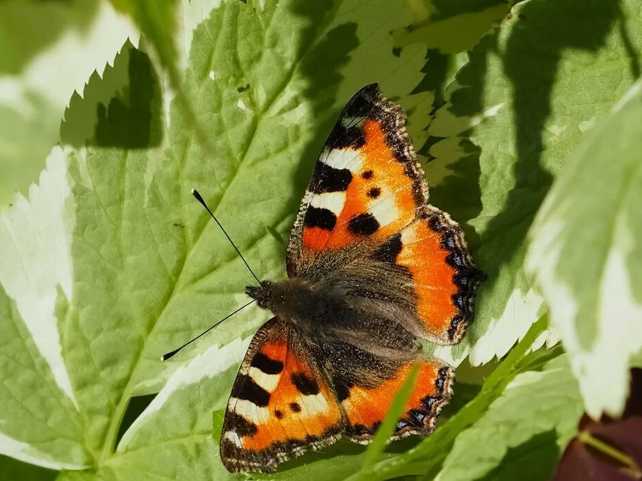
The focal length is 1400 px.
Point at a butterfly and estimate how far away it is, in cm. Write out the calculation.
Pixel: (352, 302)
Opposite edges: (268, 473), (404, 115)
Apparent span = √((404 − 268)² + (473 − 115)²) = 383 px
True span ≈ 4.9 cm
Distance from the camera = focal length × true span ÷ apparent span = 1400 × 4.9 ÷ 383 = 17.9 cm
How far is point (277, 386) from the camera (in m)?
0.18
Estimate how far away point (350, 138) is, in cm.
17.4
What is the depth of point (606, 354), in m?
0.12
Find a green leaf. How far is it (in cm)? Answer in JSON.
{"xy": [548, 112], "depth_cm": 16.4}
